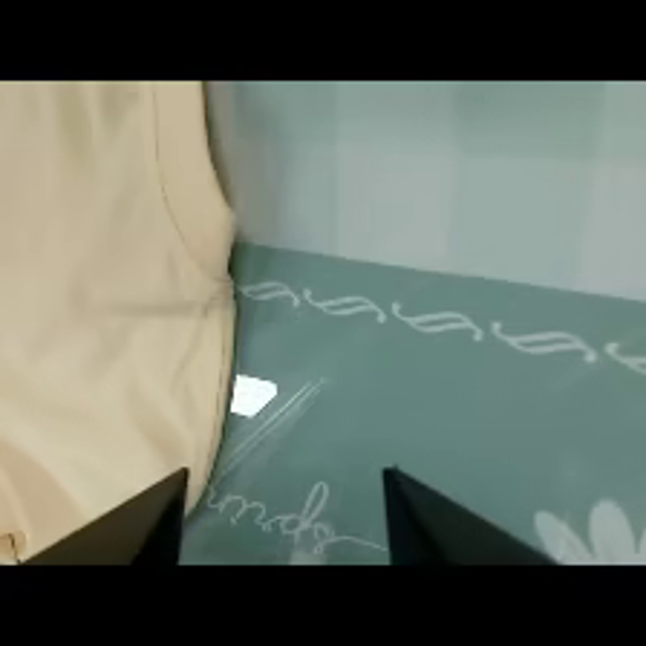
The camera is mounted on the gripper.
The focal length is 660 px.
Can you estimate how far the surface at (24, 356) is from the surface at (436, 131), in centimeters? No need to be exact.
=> 26
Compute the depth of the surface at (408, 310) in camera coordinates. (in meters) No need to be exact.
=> 0.24
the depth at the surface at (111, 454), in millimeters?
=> 373
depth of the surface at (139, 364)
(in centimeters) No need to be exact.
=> 33
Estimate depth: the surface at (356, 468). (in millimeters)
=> 287
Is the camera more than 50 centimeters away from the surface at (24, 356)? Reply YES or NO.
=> NO.
